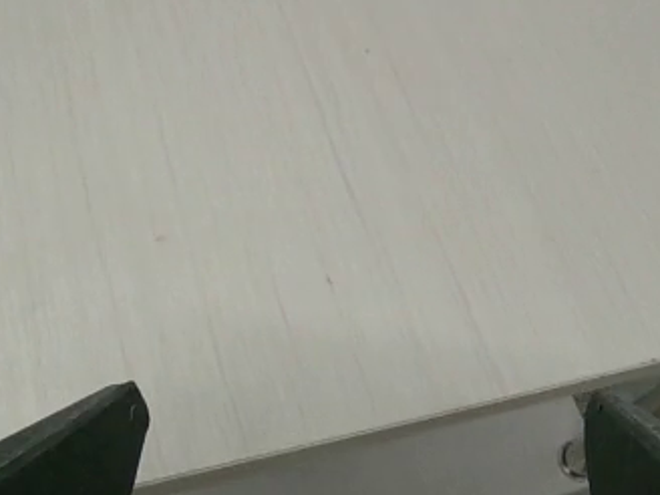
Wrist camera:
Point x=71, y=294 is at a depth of 22 centimeters.
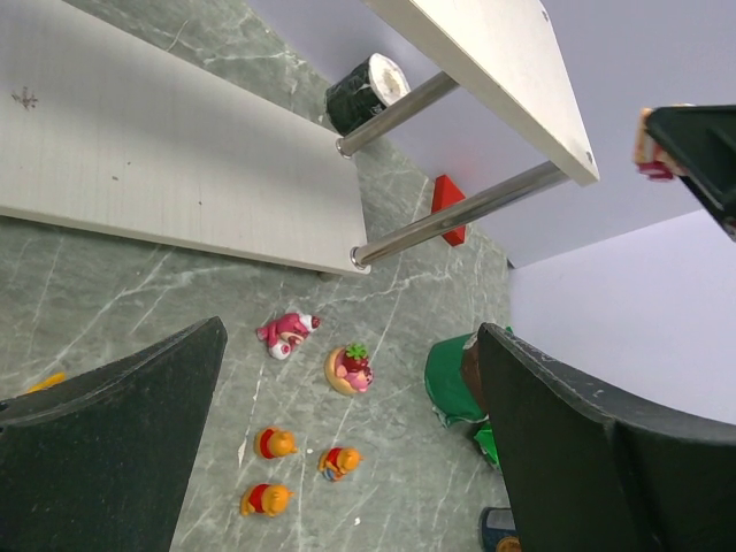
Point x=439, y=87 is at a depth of 50 centimeters.
